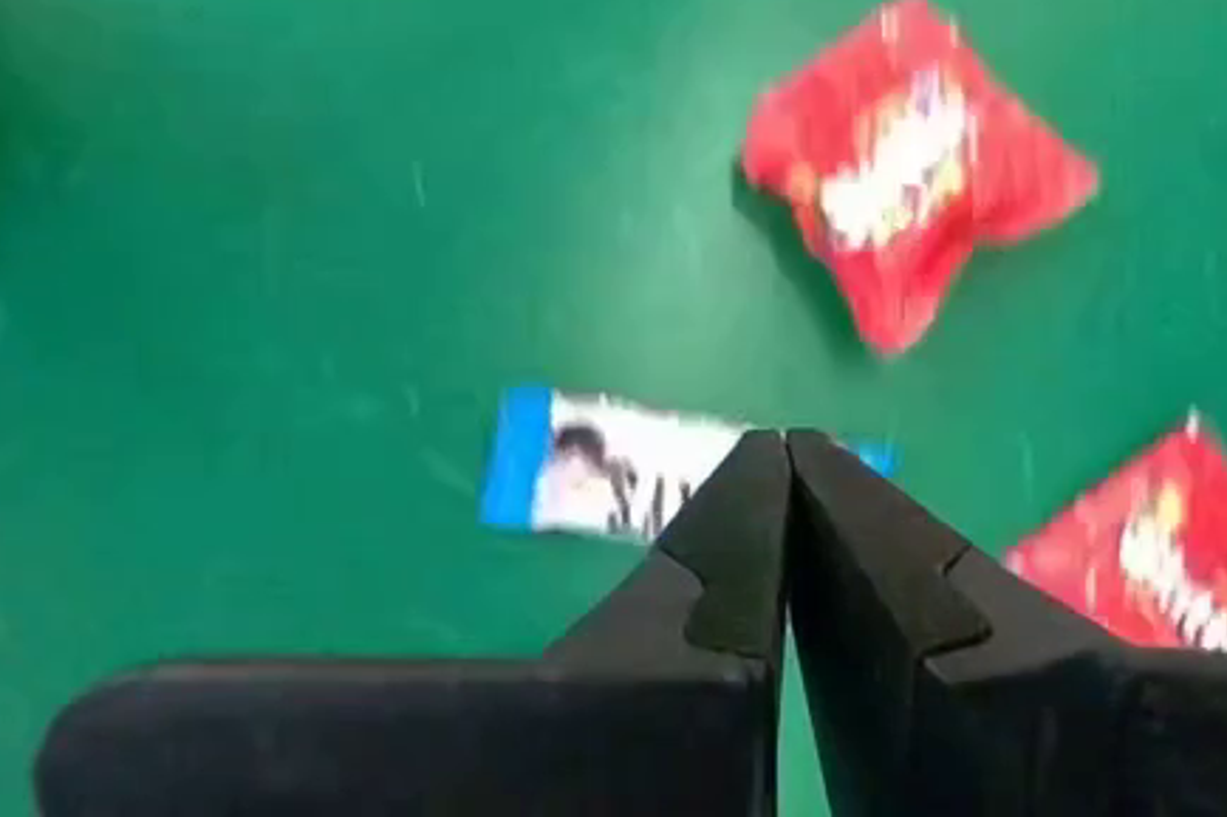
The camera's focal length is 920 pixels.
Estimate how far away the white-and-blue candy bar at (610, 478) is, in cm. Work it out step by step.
Physical span ≈ 3.1 cm
Edge pixels: (602, 534), (622, 403)
Apparent span = √((622 − 602)² + (534 − 403)²) = 133 px
Depth = focal length × physical span / apparent span = 920 × 3.1 / 133 = 21.4 cm
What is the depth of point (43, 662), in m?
0.193
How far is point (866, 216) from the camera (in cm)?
22.9
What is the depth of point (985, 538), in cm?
23.4
